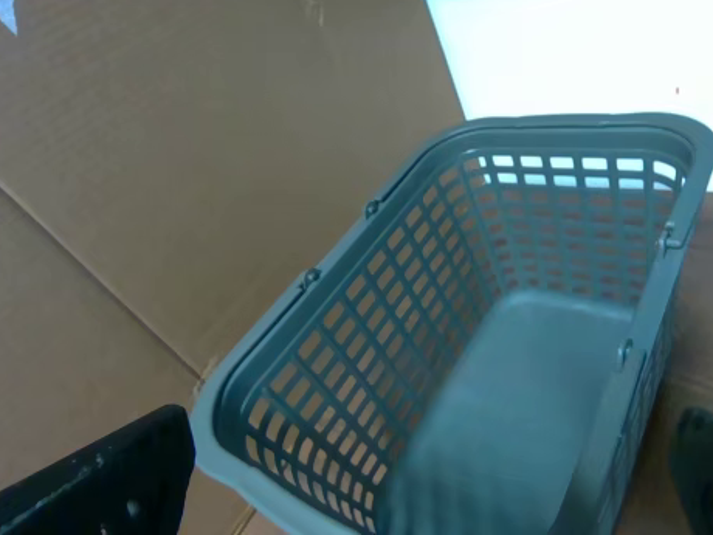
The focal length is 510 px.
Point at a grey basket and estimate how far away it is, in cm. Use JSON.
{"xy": [527, 224], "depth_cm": 61.8}
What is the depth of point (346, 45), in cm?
64.2
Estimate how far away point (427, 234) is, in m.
0.571
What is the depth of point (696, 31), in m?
0.628
